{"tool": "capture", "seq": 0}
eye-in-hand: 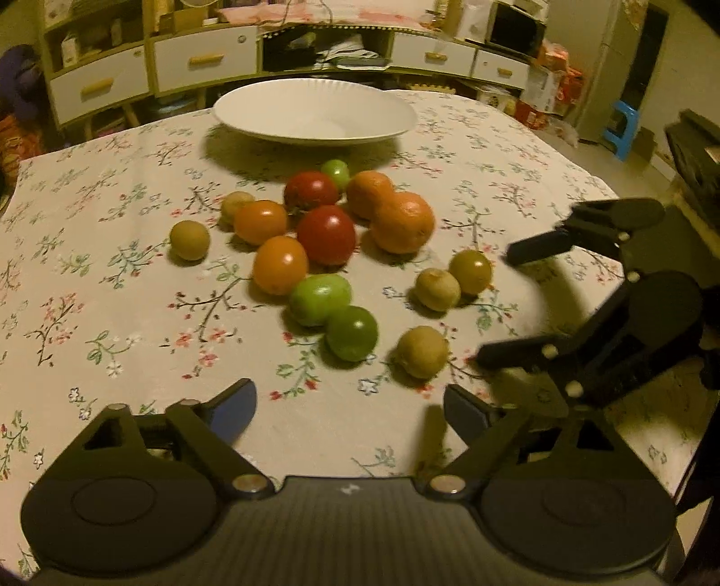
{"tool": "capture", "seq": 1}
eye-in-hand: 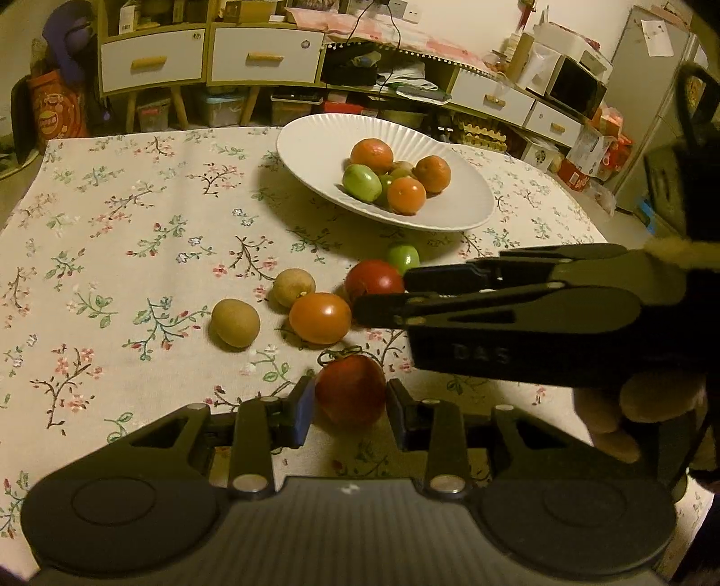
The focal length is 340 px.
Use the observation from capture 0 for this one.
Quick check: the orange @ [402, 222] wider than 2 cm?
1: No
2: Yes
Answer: 2
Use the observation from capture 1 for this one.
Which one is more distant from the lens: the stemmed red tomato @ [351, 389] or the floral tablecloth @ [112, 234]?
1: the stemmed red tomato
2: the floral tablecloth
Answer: 2
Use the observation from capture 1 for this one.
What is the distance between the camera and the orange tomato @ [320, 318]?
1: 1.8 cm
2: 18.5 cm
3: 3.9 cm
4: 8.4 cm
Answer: 2
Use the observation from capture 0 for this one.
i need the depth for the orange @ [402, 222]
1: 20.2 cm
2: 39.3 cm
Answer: 1
